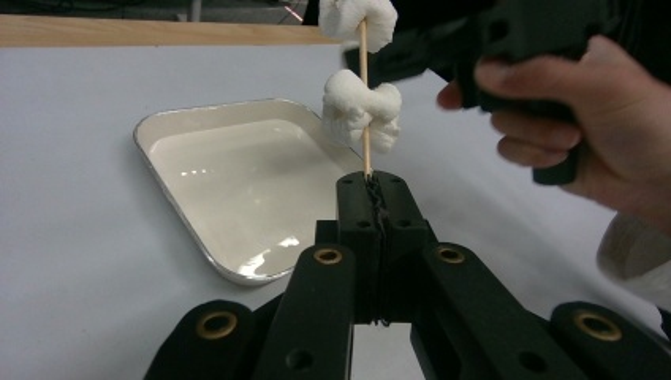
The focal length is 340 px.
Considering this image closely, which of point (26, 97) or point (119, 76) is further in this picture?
point (119, 76)

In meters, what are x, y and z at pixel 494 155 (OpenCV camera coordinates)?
(0.196, -0.043, 0.422)

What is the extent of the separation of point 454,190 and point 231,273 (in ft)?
0.778

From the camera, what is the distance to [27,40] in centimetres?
31.1

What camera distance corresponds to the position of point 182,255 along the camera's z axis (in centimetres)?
19.4

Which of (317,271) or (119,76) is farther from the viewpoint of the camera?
(119,76)

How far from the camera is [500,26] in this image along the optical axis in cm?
15.2

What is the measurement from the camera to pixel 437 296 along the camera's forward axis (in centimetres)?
6.4

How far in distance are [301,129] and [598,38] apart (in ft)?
0.721

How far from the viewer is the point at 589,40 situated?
0.166m

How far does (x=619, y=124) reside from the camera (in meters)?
0.173

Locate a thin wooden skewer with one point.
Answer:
(367, 151)

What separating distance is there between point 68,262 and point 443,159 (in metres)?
0.331

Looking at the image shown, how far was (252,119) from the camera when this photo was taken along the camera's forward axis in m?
0.298

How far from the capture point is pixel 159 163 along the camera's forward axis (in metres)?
0.233

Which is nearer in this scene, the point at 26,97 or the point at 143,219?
the point at 143,219

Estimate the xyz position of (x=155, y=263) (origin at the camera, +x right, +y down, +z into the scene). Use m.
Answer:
(-0.098, 0.040, 0.186)

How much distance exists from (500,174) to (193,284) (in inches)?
13.56

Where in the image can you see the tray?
(238, 182)
